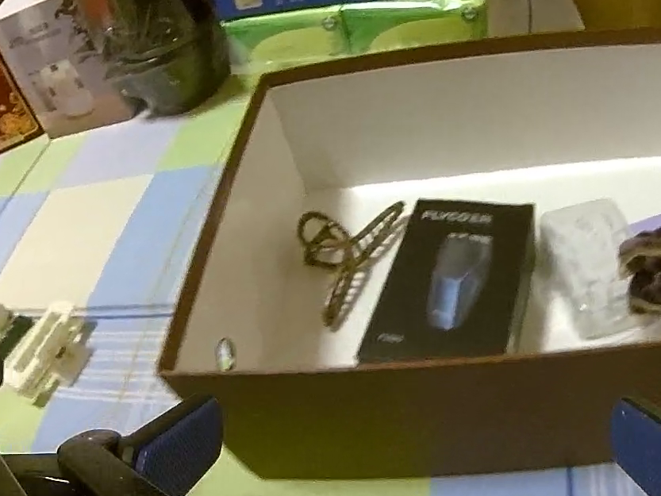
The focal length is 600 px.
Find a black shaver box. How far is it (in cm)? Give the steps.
Position in the image: (455, 290)
Opposite edges: (385, 280), (528, 288)
Span in the image = √((528 − 385)² + (288 − 280)²) = 143 px
Actual span ≈ 8.2 cm
Depth = focal length × actual span ÷ span in the image = 600 × 8.2 ÷ 143 = 34.4 cm
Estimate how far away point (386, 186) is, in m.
0.467
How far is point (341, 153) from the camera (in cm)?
44.6
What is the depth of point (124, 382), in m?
0.383
